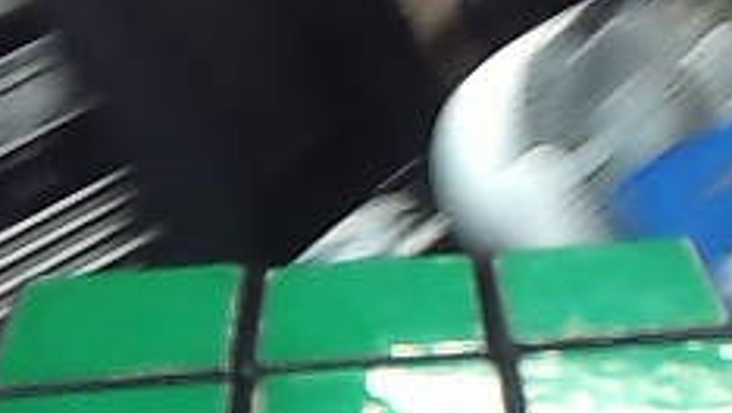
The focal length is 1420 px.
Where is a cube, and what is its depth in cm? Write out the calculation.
Pixel: (123, 323)
Edge pixels: (0, 337), (234, 316)
Apparent size = sqrt((234 - 0)**2 + (337 - 316)**2) = 235 px
True size ~ 1.7 cm
Depth = focal length * true size / apparent size = 1420 * 1.7 / 235 = 10.3 cm
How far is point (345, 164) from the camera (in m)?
1.38
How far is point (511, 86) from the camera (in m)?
1.10
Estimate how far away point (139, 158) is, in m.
1.17
